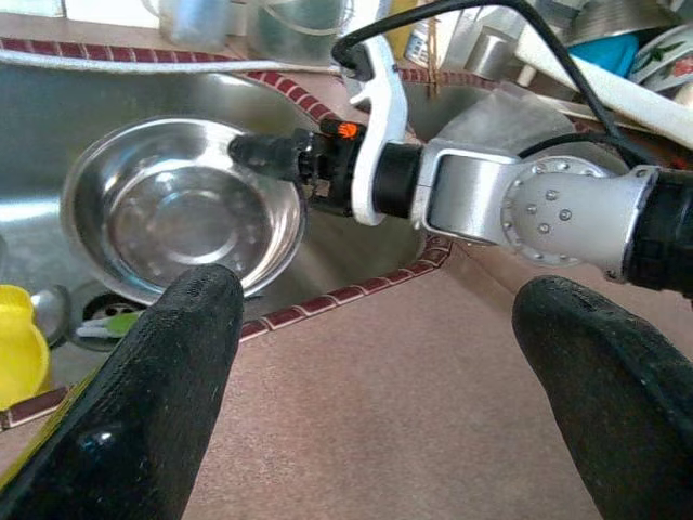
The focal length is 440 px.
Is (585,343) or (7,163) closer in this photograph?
(585,343)

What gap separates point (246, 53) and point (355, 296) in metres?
0.356

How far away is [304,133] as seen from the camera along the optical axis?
0.880ft

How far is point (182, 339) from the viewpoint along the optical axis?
0.234 ft

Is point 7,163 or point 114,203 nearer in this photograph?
point 114,203

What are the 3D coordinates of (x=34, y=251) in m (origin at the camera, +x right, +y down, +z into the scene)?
(-0.285, -0.007, 0.392)

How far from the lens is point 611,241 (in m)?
0.201

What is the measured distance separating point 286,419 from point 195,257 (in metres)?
0.164

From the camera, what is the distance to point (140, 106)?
41.8cm

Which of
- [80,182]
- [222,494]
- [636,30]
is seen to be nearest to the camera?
[222,494]

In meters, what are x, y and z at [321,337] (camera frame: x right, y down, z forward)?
(-0.013, 0.037, 0.207)

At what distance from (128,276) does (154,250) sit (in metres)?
0.026

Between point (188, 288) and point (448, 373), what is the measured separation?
0.158m

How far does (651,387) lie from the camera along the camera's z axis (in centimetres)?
6.2

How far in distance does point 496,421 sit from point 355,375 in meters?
0.068

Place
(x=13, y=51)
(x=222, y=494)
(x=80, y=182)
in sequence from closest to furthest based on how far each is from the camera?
(x=222, y=494)
(x=80, y=182)
(x=13, y=51)

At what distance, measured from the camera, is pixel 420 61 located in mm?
681

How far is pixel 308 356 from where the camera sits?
7.71 inches

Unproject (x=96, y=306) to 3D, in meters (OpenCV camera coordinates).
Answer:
(-0.219, 0.040, 0.377)

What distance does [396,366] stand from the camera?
206mm

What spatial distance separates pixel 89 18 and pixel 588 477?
1.760 feet

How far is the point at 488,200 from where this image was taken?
0.243 m

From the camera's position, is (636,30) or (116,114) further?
(636,30)
